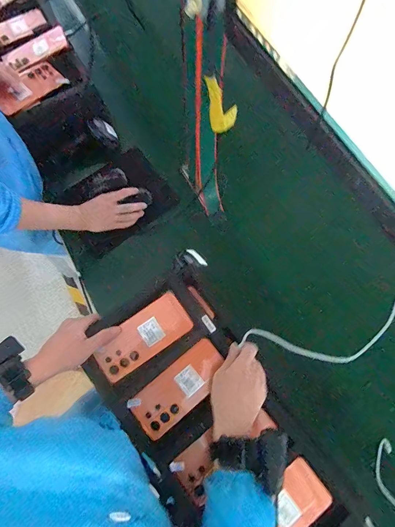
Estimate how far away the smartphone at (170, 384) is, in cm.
49.4
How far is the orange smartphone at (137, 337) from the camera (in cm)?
51.2
